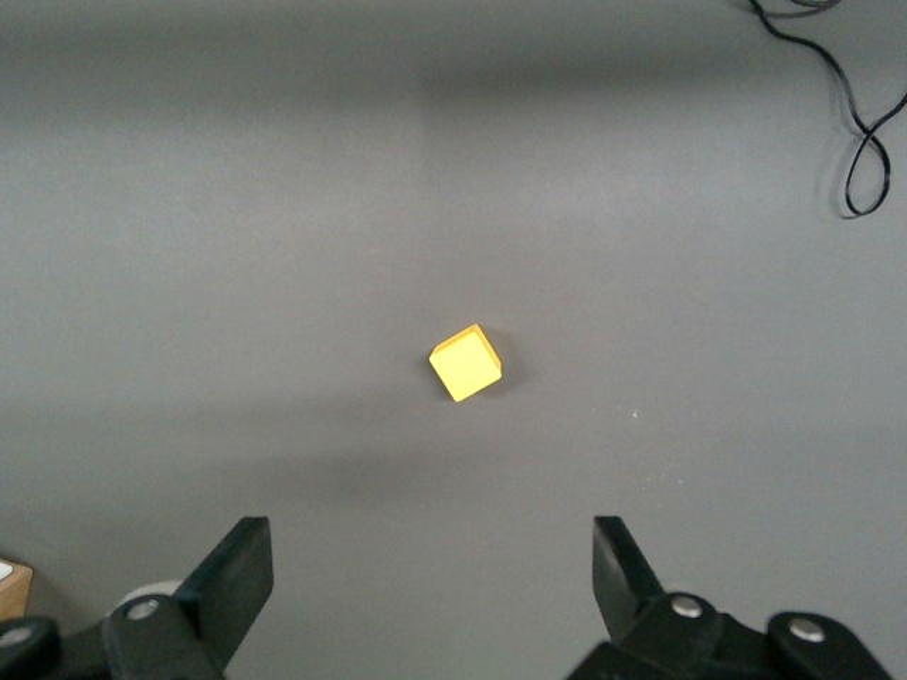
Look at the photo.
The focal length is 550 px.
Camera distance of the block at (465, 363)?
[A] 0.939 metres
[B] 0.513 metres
B
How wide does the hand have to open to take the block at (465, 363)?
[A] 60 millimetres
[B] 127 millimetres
A
